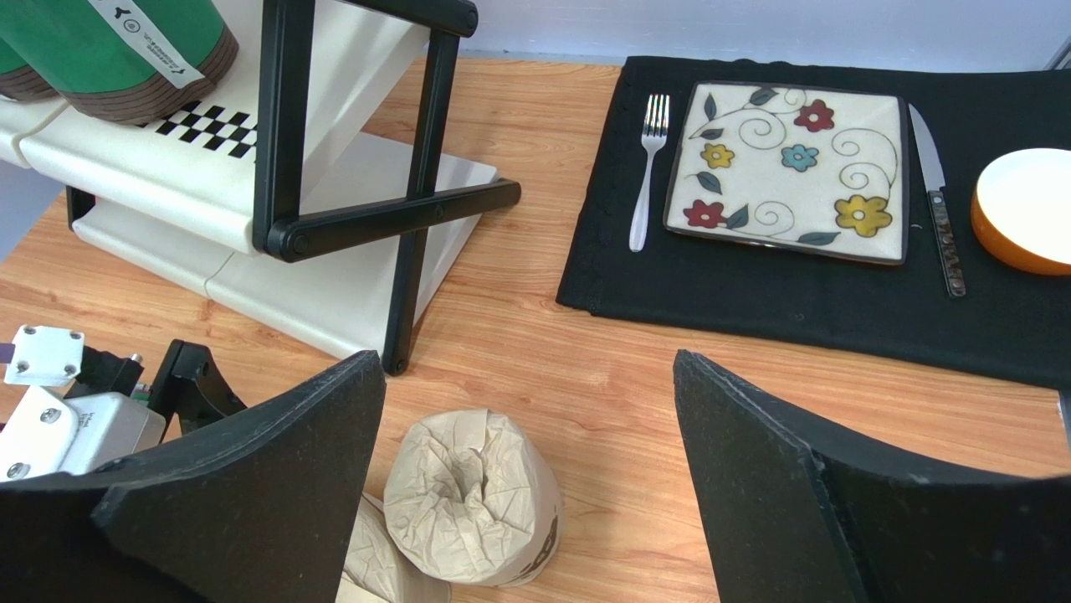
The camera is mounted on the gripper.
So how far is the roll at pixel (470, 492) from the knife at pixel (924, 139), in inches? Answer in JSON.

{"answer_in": 22}

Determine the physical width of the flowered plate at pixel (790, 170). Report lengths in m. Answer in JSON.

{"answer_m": 0.21}

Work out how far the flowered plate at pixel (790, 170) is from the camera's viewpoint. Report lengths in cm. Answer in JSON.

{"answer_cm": 54}

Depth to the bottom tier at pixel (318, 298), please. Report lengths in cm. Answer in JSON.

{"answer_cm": 53}

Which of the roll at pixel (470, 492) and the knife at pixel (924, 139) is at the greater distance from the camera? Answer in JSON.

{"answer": "knife"}

